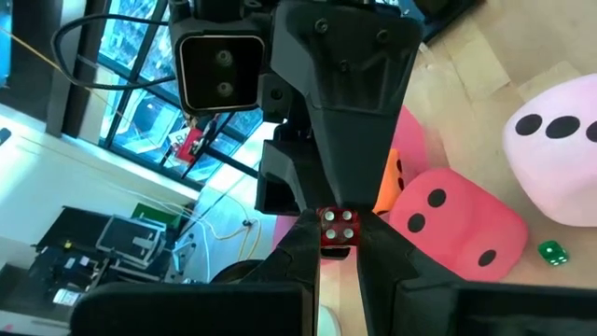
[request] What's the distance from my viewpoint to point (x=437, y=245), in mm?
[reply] around 250 mm
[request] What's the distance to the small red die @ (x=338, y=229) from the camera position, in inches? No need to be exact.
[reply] around 4 in
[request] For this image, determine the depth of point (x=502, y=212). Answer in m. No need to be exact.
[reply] around 0.24 m
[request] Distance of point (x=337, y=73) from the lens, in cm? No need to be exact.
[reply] around 12 cm
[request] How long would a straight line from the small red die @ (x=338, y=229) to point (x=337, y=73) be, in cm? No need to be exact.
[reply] around 6 cm
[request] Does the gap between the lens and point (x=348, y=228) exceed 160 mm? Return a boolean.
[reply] false
